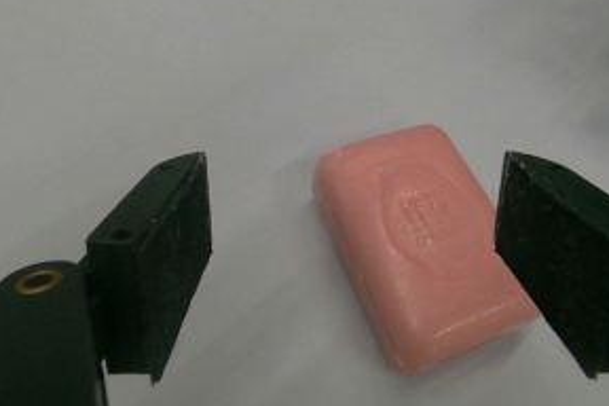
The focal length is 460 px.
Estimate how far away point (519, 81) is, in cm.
23.1
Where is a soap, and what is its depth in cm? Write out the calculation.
Pixel: (426, 242)
Endpoints: (375, 139), (469, 349)
Apparent size = √((469 - 375)² + (349 - 139)²) = 230 px
Real size ≈ 7.4 cm
Depth = focal length × real size / apparent size = 460 × 7.4 / 230 = 14.8 cm
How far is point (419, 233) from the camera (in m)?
0.146
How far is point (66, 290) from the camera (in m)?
0.064
